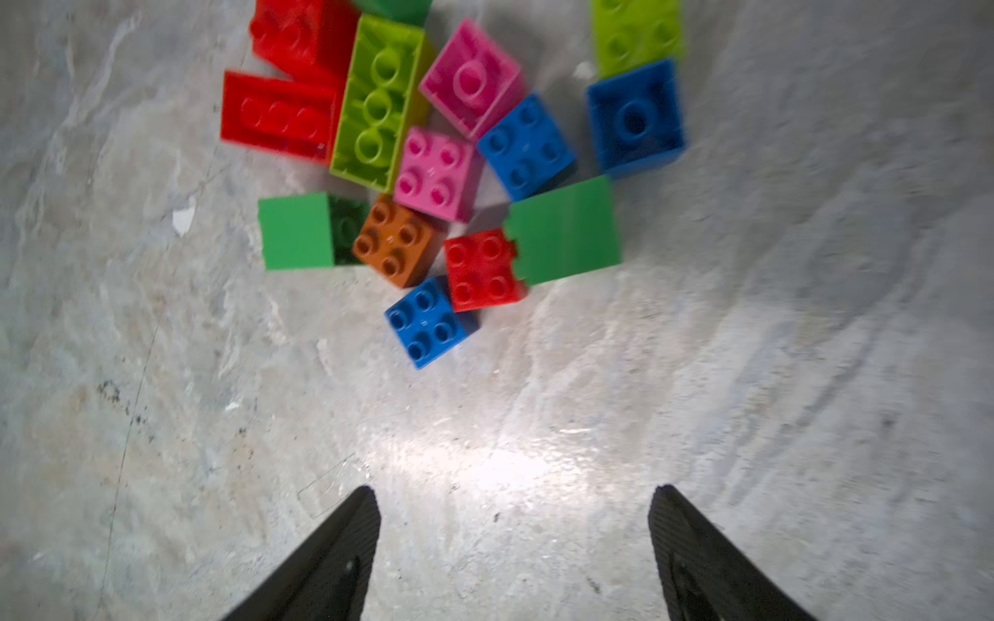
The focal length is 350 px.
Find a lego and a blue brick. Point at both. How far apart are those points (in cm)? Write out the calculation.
Lego: at (435, 174), depth ≈ 16.1 cm
Blue brick: at (427, 324), depth ≈ 16.9 cm
Gap across the image ≈ 6.5 cm
Depth gap = 16.9 − 16.1 = 0.8 cm
Straight-line distance = √(gap across the image² + depth gap²) = √(6.5² + 0.8²) = 6.5 cm
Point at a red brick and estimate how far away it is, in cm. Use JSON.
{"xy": [484, 269], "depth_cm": 16.2}
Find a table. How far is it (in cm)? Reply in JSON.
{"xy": [807, 375], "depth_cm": 15.5}
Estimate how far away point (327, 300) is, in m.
0.20
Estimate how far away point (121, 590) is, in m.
0.27
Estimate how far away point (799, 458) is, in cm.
15.9
